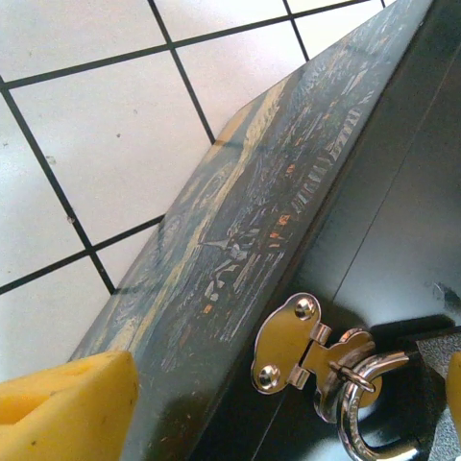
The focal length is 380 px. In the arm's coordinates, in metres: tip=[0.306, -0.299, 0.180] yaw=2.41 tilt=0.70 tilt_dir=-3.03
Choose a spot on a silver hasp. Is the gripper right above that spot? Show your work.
Silver hasp: at (287, 346)
Going straight down, the gripper lands at: (291, 371)
Error right in the picture: about -0.006 m
Error up in the picture: about 0.010 m
Picture right, in the arm's axes = (cos(yaw), sin(yaw)) = (cos(2.41), sin(2.41)) = (-0.744, 0.668)
Picture up, in the arm's axes = (-sin(yaw), cos(yaw)) = (-0.668, -0.744)
Move = error right * picture right + error up * picture up = -0.006 * (-0.744, 0.668) + 0.010 * (-0.668, -0.744) = (-0.002, -0.011) m
Goal = tip + move = (0.306, -0.299) + (-0.002, -0.011) = (0.304, -0.310) m
Length of the move = sqrt((-0.002)^2 + (-0.011)^2) = 0.011 m
Lined up (within 0.02 m)? 0.011 < 0.02, so yes
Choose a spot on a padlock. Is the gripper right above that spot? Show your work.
Padlock: at (436, 384)
Going straight down, the gripper lands at: (291, 371)
Error right in the picture: about 0.034 m
Error up in the picture: about -0.004 m
Picture right, in the arm's axes = (cos(yaw), sin(yaw)) = (cos(2.41), sin(2.41)) = (-0.744, 0.668)
Picture up, in the arm's axes = (-sin(yaw), cos(yaw)) = (-0.668, -0.744)
Move = error right * picture right + error up * picture up = 0.034 * (-0.744, 0.668) + (-0.004) * (-0.668, -0.744) = (-0.023, 0.026) m
Goal = tip + move = (0.306, -0.299) + (-0.023, 0.026) = (0.283, -0.273) m
Length of the move = sqrt((-0.023)^2 + 0.026^2) = 0.035 m
Lined up (within 0.02 m)? 0.035 >= 0.02, so no
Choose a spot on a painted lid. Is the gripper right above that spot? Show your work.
Painted lid: at (240, 220)
Going straight down, the gripper lands at: (291, 371)
Error right in the picture: about 0.001 m
Error up in the picture: about 0.040 m
Picture right, in the arm's axes = (cos(yaw), sin(yaw)) = (cos(2.41), sin(2.41)) = (-0.744, 0.668)
Picture up, in the arm's axes = (-sin(yaw), cos(yaw)) = (-0.668, -0.744)
Move = error right * picture right + error up * picture up = 0.001 * (-0.744, 0.668) + 0.040 * (-0.668, -0.744) = (-0.027, -0.029) m
Goal = tip + move = (0.306, -0.299) + (-0.027, -0.029) = (0.279, -0.328) m
Length of the move = sqrt((-0.027)^2 + (-0.029)^2) = 0.040 m
Lined up (within 0.02 m)? 0.040 >= 0.02, so no
